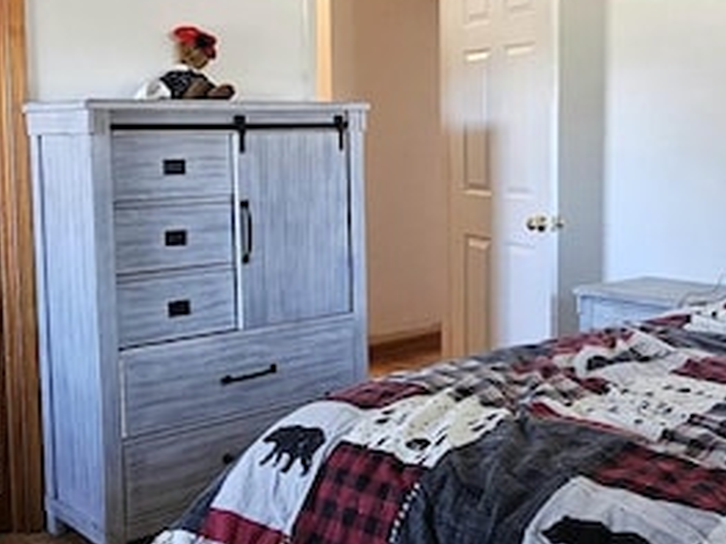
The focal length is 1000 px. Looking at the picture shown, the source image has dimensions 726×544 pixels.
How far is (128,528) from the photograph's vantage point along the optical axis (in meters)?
2.98

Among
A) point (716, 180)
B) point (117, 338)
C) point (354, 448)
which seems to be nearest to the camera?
point (354, 448)

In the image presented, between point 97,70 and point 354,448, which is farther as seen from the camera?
point 97,70

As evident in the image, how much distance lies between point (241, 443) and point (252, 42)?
4.60ft

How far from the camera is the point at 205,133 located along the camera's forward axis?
300 centimetres

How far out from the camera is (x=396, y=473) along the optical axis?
1390 millimetres

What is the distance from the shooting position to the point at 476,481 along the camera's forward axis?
1301mm

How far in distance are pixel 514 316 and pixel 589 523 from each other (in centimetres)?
275

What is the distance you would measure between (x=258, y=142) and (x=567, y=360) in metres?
1.57

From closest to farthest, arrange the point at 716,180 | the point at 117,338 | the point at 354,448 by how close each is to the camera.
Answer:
the point at 354,448 < the point at 117,338 < the point at 716,180

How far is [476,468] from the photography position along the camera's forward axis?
132 centimetres

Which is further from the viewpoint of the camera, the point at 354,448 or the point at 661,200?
the point at 661,200

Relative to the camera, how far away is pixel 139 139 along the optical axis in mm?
2880

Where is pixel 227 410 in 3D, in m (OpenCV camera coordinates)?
(-0.41, 0.42, 3.14)

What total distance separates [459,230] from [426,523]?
9.72 ft

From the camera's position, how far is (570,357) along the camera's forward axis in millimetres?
1835

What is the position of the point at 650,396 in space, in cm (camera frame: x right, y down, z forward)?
(46, 20, 157)

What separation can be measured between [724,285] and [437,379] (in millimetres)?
2019

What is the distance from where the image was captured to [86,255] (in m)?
2.87

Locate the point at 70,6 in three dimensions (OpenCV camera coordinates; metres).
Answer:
(-0.90, -0.83, 3.16)

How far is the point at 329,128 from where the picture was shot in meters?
3.27

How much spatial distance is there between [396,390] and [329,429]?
149 mm
